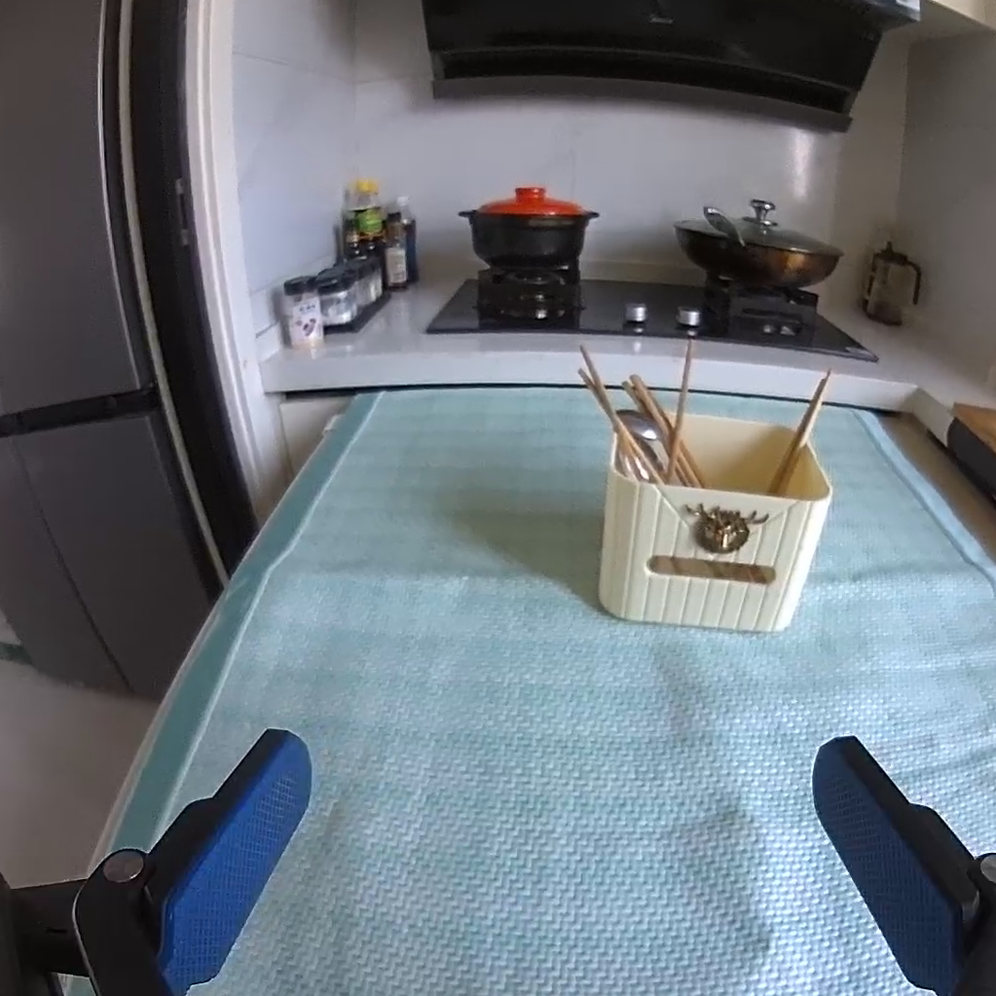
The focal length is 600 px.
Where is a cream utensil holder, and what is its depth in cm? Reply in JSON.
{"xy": [722, 553], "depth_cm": 41.9}
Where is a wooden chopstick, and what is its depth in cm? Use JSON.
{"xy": [804, 430], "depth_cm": 45.8}
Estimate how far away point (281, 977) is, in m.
0.241
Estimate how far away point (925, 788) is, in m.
0.340
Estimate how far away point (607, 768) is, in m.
0.365
